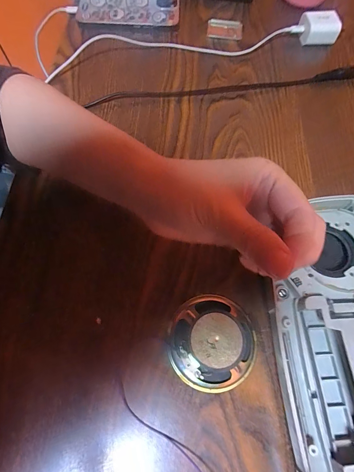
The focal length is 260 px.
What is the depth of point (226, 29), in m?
0.350
